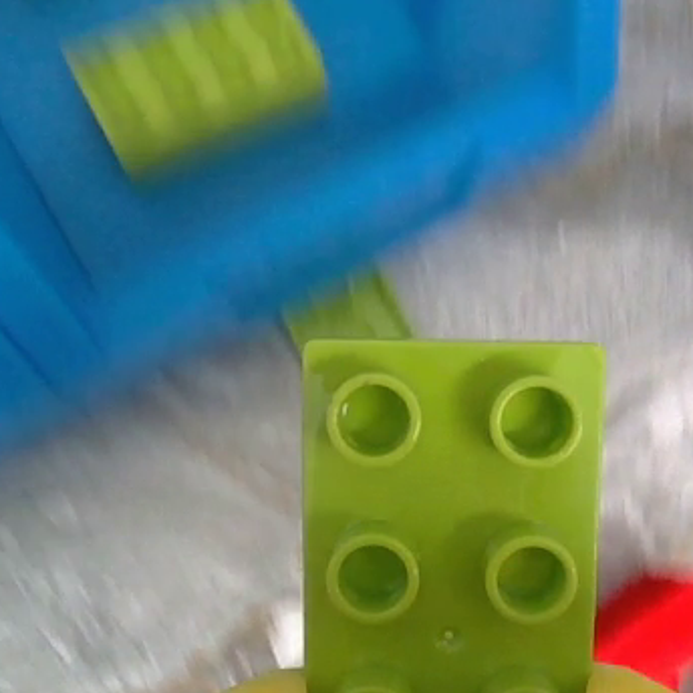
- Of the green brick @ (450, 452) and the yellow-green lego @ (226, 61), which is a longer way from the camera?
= yellow-green lego
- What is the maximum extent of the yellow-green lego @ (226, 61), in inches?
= 2.6
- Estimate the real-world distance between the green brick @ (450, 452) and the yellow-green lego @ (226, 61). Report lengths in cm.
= 18.5
